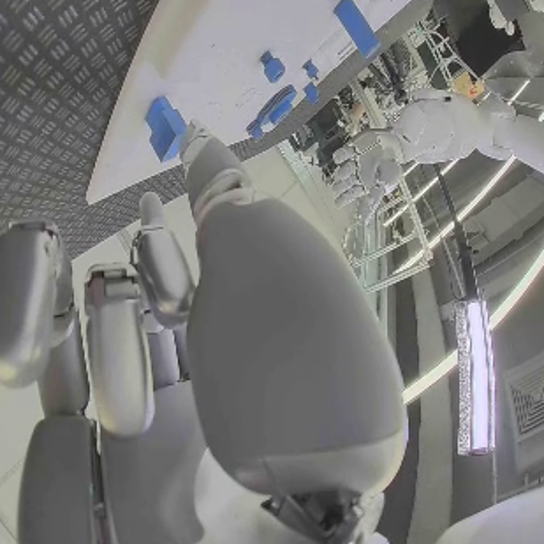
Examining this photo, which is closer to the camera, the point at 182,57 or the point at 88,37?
the point at 88,37

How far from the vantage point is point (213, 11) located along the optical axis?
0.244ft

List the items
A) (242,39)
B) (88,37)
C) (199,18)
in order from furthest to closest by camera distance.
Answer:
(242,39)
(199,18)
(88,37)

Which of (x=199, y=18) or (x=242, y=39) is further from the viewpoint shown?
(x=242, y=39)

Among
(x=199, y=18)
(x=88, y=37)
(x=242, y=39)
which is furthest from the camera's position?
(x=242, y=39)

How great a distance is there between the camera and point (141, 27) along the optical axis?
2.66 inches

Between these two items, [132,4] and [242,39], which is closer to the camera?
[132,4]

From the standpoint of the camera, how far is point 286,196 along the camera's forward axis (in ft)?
4.706

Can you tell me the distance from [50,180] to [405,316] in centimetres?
351.2

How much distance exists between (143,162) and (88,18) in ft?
0.408

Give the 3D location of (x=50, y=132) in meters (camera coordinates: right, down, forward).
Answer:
(-0.102, -0.051, 0.070)

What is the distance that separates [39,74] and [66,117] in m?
0.029

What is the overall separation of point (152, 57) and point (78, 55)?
0.111 ft

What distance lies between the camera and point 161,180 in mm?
246

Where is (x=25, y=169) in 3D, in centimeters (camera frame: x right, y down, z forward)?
(-12.1, -3.8, 7.1)

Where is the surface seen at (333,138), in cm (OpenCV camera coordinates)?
(52.8, -84.8, 180.6)

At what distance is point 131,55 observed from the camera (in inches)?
2.99

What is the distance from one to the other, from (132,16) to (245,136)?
295 mm

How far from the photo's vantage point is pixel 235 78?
0.150m

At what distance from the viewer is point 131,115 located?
10.2 centimetres

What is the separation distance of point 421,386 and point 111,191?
1.862 metres

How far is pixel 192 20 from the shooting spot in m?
0.072

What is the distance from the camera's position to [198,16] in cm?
7.2
